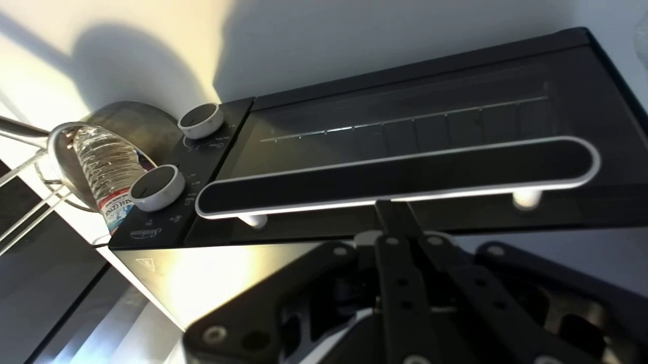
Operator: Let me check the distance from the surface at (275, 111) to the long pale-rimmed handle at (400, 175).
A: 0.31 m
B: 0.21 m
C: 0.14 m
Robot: B
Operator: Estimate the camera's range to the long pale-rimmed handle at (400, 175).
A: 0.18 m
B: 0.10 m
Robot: A
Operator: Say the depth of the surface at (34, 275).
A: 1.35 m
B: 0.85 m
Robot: A
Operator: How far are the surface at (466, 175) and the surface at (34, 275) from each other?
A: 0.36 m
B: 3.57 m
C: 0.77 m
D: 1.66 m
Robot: D
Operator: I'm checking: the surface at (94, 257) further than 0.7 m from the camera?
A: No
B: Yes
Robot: B
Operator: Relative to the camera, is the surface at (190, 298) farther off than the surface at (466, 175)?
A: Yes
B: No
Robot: A
